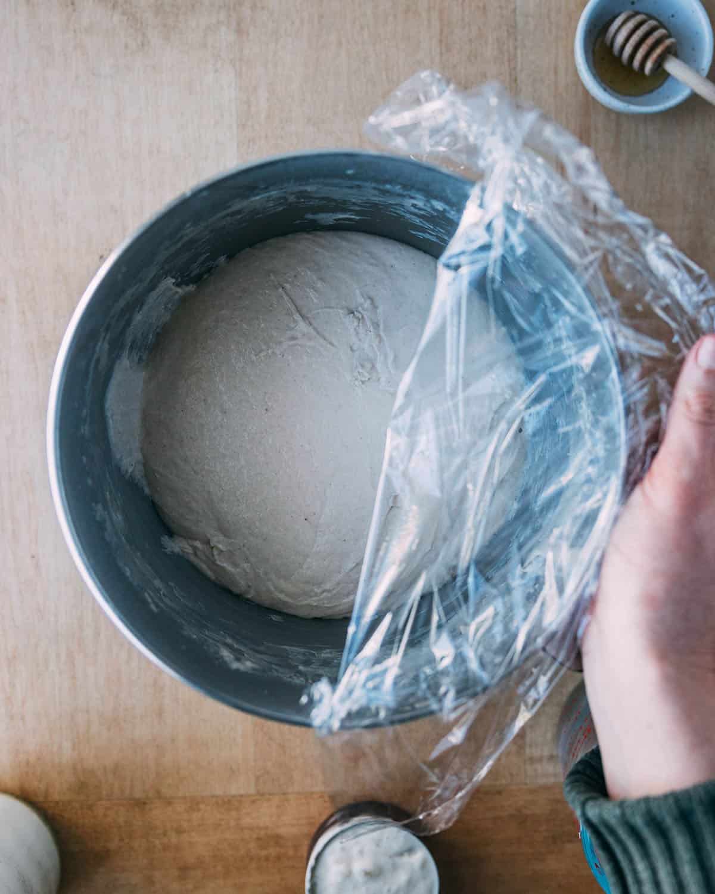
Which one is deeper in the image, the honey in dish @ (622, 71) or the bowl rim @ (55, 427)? The honey in dish
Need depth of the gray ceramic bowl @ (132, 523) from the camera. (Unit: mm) 542 millimetres
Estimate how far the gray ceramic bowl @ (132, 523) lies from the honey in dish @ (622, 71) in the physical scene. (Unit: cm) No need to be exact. 31 centimetres
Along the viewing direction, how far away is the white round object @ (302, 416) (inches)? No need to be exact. 22 inches
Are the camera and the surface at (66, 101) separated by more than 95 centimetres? No
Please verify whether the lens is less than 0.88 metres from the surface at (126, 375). Yes
